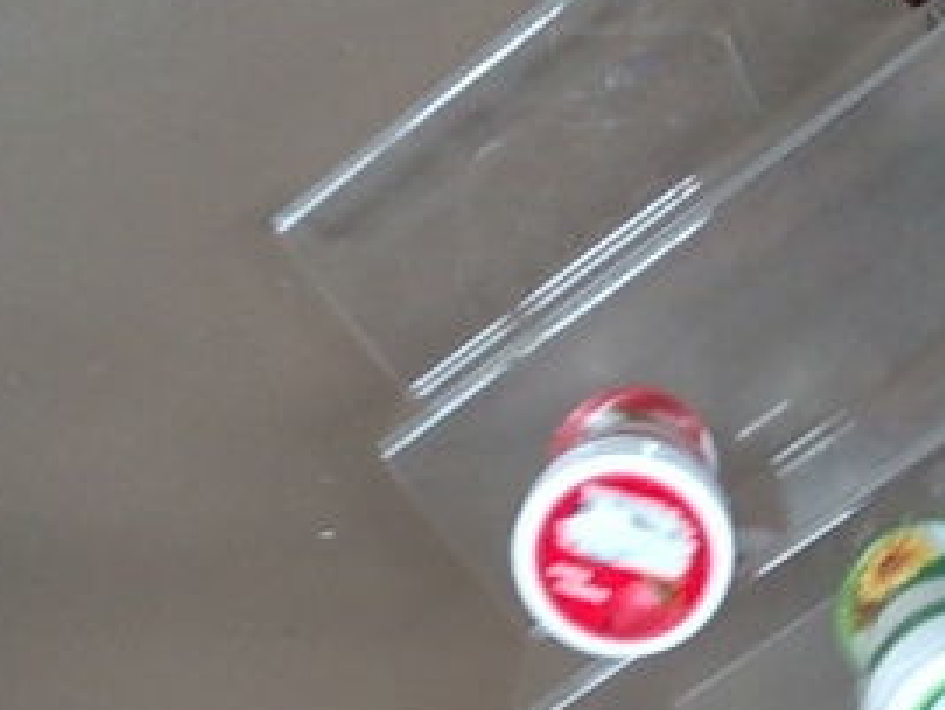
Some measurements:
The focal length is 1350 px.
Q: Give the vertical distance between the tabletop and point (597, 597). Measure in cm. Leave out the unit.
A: 17.2
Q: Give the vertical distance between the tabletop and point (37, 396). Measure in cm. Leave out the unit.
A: 0.0
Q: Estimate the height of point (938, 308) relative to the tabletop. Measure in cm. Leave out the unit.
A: 8.3
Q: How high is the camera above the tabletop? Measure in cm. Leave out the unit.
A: 49.0
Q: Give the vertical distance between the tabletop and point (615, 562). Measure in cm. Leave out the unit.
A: 17.2
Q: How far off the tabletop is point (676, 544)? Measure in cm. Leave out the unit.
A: 17.2
